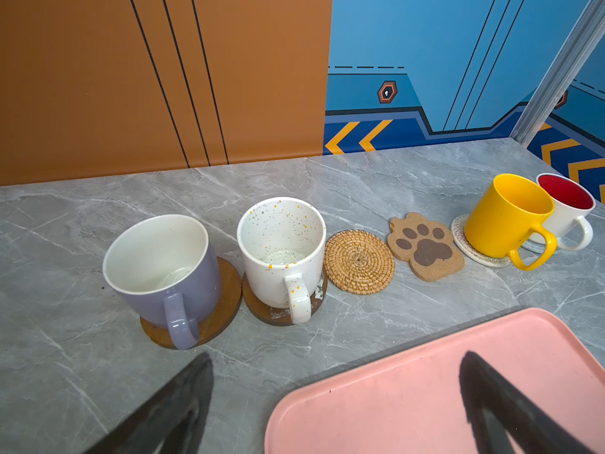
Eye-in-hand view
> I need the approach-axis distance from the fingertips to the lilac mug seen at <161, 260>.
7.1 inches.
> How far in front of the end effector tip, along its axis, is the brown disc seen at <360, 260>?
9.8 inches.
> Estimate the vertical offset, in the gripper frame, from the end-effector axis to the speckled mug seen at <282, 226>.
2.2 inches down.
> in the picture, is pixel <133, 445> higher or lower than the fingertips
Lower.
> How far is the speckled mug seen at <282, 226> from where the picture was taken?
12.4 inches.
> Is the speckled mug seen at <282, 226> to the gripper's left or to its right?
Left.
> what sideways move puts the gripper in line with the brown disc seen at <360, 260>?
1.5 inches to the right.
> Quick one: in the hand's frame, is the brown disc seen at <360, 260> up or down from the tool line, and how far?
5.0 inches down.
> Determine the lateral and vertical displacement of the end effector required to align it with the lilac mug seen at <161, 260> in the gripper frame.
7.7 inches to the left, then 3.1 inches down.
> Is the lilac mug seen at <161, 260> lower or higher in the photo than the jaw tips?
Higher.
